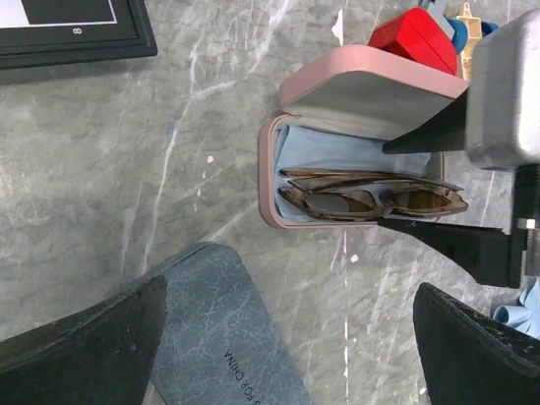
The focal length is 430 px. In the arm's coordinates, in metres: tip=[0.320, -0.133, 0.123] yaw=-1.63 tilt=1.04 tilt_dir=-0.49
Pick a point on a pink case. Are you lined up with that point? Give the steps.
Pink case: pixel (329, 92)
Spot straight below the gripper: (204, 274)
Error right in the image: about 0.059 m
Error up in the image: about 0.098 m
Image right, in the arm's axes = (cos(yaw), sin(yaw)) = (cos(-1.63), sin(-1.63)) = (-0.059, -0.998)
Image up, in the arm's axes = (-sin(yaw), cos(yaw)) = (0.998, -0.059)
Move = error right * image right + error up * image up = 0.059 * (-0.059, -0.998) + 0.098 * (0.998, -0.059) = (0.094, -0.065) m
Target = tip + move = (0.320, -0.133) + (0.094, -0.065) = (0.414, -0.198) m
Length of the move = sqrt(0.094^2 + (-0.065)^2) = 0.114 m
Lined up (within 0.02 m)? 0.114 >= 0.02, so no
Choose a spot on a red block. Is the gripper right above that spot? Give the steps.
Red block: pixel (409, 36)
Spot straight below the gripper: (204, 274)
Error right in the image: about 0.142 m
Error up in the image: about 0.159 m
Image right, in the arm's axes = (cos(yaw), sin(yaw)) = (cos(-1.63), sin(-1.63)) = (-0.059, -0.998)
Image up, in the arm's axes = (-sin(yaw), cos(yaw)) = (0.998, -0.059)
Move = error right * image right + error up * image up = 0.142 * (-0.059, -0.998) + 0.159 * (0.998, -0.059) = (0.150, -0.151) m
Target = tip + move = (0.320, -0.133) + (0.150, -0.151) = (0.470, -0.284) m
Length of the move = sqrt(0.150^2 + (-0.151)^2) = 0.213 m
Lined up (within 0.02 m)? 0.213 >= 0.02, so no
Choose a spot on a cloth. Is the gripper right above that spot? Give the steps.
Cloth: pixel (522, 317)
Spot straight below the gripper: (204, 274)
Error right in the image: about 0.335 m
Error up in the image: about -0.053 m
Image right, in the arm's axes = (cos(yaw), sin(yaw)) = (cos(-1.63), sin(-1.63)) = (-0.059, -0.998)
Image up, in the arm's axes = (-sin(yaw), cos(yaw)) = (0.998, -0.059)
Move = error right * image right + error up * image up = 0.335 * (-0.059, -0.998) + (-0.053) * (0.998, -0.059) = (-0.073, -0.331) m
Target = tip + move = (0.320, -0.133) + (-0.073, -0.331) = (0.247, -0.464) m
Length of the move = sqrt((-0.073)^2 + (-0.331)^2) = 0.339 m
Lined up (within 0.02 m)? 0.339 >= 0.02, so no
